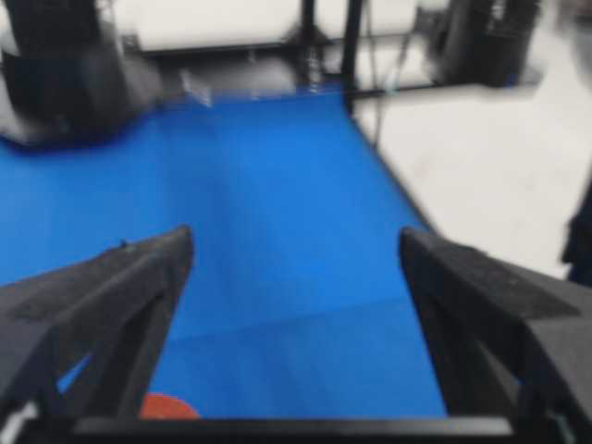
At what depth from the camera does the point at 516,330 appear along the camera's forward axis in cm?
9.5

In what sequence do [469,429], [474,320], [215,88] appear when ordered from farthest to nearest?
[215,88] > [474,320] > [469,429]

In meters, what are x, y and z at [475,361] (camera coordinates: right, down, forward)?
(0.042, 0.032, 0.130)

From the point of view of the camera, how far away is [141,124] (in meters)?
0.657

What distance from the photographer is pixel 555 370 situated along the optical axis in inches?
3.42

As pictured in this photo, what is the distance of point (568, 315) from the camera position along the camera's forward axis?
0.095 m

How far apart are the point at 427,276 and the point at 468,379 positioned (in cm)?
2.6

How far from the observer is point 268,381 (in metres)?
0.409

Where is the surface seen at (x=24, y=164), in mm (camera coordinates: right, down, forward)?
(-259, -54, 582)

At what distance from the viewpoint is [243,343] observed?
1.419ft

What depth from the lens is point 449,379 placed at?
0.129 m

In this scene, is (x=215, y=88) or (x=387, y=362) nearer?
(x=387, y=362)

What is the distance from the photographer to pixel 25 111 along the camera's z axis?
0.618 m

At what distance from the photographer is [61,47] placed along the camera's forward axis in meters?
0.586

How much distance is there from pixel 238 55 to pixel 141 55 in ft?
0.429

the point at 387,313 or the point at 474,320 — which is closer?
the point at 474,320

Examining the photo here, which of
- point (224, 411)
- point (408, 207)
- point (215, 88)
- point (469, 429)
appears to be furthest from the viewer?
point (215, 88)

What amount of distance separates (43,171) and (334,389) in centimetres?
36.0

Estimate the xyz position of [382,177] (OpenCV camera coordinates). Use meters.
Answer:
(0.099, -0.042, 0.600)

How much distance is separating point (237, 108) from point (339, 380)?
15.11 inches

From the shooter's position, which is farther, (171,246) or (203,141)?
(203,141)

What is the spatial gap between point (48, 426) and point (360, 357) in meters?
0.354

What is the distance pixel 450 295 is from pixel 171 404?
27.1 centimetres
